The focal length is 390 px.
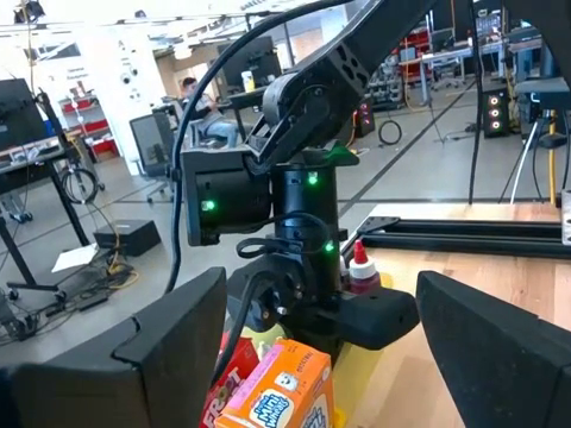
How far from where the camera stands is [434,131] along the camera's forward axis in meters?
4.45

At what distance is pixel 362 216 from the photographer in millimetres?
2865

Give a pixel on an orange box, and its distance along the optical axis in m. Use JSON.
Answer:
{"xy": [282, 398], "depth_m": 0.225}

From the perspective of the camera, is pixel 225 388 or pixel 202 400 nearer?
pixel 202 400

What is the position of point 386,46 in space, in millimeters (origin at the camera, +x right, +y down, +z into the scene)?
(81, -135, 311)

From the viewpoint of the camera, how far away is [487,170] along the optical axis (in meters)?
3.09

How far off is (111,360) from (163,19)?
621.3cm

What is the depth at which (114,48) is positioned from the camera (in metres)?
5.20

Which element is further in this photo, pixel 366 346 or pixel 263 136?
pixel 263 136

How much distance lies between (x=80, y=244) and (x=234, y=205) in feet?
11.66

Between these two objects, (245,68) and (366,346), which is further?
(245,68)

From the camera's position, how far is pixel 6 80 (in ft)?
8.21

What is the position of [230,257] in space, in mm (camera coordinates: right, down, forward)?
(-399, 313, 2782)

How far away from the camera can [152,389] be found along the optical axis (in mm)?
62

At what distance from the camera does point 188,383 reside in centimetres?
7.7

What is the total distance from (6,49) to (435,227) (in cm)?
539.3

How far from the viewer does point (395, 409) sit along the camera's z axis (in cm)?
35.4

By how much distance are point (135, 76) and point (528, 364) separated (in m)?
6.08
